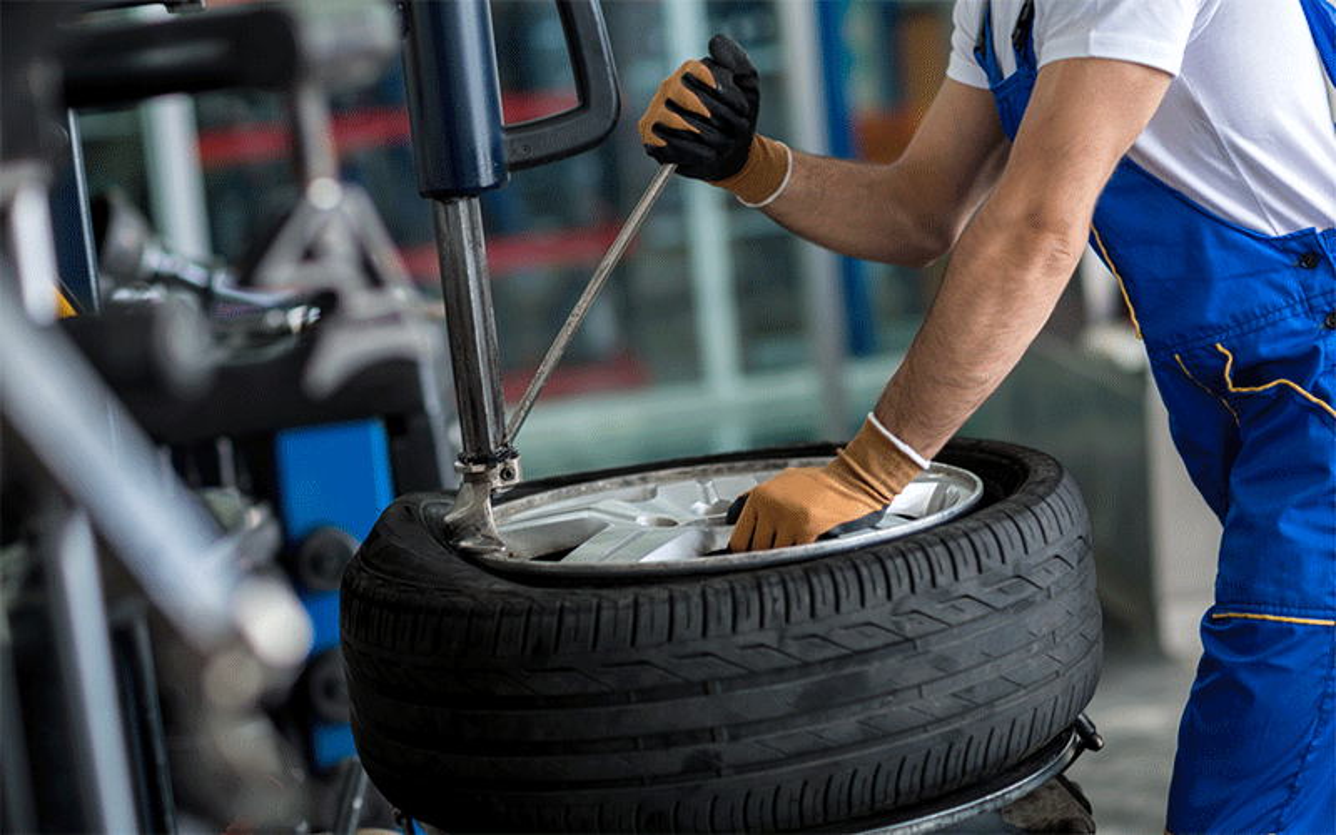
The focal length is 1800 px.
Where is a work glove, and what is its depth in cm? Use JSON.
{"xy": [827, 493], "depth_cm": 141.0}
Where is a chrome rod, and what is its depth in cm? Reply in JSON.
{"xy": [587, 298], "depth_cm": 148.8}
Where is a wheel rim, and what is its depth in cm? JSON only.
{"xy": [697, 516], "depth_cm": 152.7}
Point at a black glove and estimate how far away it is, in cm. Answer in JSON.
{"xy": [705, 114], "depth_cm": 168.2}
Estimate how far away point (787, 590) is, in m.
1.21
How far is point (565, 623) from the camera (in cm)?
120.7
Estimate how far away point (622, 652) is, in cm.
119.7
